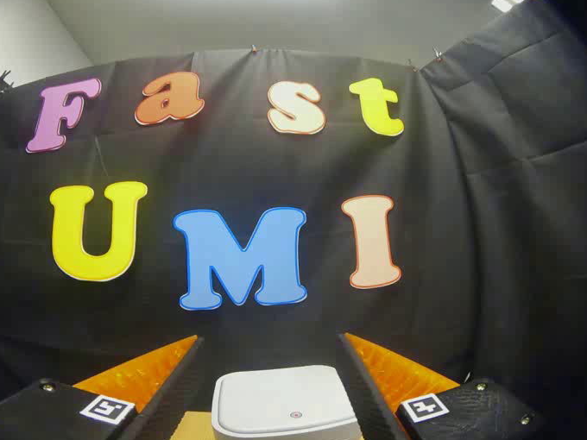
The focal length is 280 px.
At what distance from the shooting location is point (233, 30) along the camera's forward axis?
2.846ft

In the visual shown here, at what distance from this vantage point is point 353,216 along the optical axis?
2.676ft

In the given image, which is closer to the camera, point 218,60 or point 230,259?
point 230,259

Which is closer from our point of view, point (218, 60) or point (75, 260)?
point (75, 260)

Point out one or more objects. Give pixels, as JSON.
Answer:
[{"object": "white garbage bin", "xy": [286, 428]}]

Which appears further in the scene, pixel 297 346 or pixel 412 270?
pixel 412 270

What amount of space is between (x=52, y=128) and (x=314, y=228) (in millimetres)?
966

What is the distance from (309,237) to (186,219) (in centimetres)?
34.3

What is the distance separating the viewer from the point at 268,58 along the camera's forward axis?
90.8cm

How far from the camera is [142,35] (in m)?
0.71

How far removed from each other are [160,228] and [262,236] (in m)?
0.28

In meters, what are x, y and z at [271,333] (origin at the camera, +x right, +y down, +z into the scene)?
(-0.055, 0.345, 0.685)

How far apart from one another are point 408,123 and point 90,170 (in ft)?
3.72

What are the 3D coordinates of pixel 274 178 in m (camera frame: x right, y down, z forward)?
(-0.055, -0.138, 0.791)

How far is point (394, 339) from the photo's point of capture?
0.75m

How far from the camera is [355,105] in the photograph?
3.092 ft

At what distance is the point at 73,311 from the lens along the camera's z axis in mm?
585

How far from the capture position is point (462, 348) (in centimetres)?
72.8
